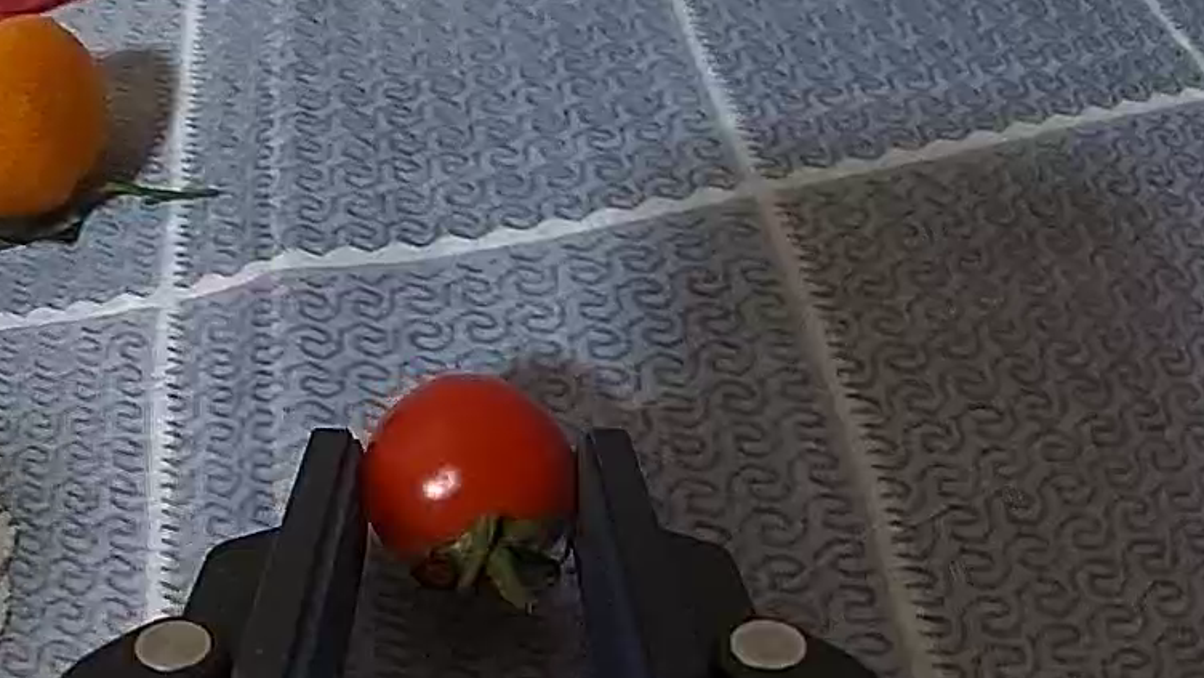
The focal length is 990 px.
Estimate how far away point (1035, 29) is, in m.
0.177
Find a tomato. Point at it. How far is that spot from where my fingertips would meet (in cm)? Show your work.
Where the fingertips would meet: at (473, 463), depth ≈ 12.9 cm
Tomato: at (465, 465), depth ≈ 11.5 cm
Ahead = object depth - fingertip depth = 11.5 - 12.9 = -1.4 cm
Right of the fingertips ≈ -0.1 cm
Down from the fingertips ≈ -0.4 cm
Total distance = √(ahead² + right² + down²) = √((-1.4)² + (-0.1)² + (-0.4)²) = 1.5 cm
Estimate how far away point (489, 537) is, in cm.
11.4
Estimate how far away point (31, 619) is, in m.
0.133
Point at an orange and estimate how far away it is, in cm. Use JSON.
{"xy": [2, 125], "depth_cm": 16.5}
